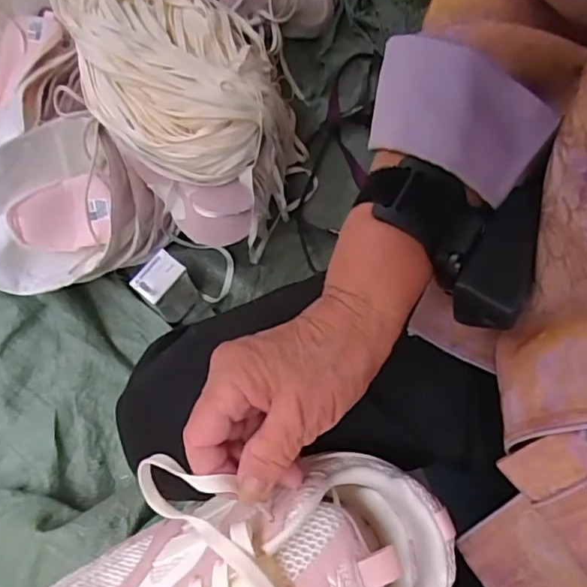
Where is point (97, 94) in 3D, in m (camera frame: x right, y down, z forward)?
(-0.204, -0.206, 0.604)

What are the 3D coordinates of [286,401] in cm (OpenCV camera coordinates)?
(-0.3, 5.0, 25.4)

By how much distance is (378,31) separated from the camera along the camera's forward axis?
0.88 m

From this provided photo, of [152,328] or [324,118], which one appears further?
[324,118]

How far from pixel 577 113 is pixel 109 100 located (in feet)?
1.61

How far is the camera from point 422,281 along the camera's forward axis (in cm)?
27.7

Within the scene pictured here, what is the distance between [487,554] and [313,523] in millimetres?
111

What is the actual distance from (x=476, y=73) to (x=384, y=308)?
11.7cm

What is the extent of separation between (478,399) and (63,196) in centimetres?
53.5

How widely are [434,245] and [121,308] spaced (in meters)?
0.54

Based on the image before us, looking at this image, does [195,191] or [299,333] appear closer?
[299,333]

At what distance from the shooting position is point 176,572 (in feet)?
0.96

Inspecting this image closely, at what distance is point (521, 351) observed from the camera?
26.8 cm

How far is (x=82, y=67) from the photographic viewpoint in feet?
2.04

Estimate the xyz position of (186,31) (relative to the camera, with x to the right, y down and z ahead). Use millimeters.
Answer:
(-111, -270, 607)

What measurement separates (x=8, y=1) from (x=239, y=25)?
0.29m

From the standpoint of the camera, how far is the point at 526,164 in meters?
0.29

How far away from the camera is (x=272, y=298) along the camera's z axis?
39.8 centimetres

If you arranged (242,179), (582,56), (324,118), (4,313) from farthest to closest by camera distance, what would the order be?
1. (324,118)
2. (4,313)
3. (242,179)
4. (582,56)

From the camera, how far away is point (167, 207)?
69.3 cm

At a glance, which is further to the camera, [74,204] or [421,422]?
[74,204]

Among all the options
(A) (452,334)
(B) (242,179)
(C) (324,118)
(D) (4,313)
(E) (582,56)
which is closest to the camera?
(E) (582,56)

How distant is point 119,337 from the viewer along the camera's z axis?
2.409ft
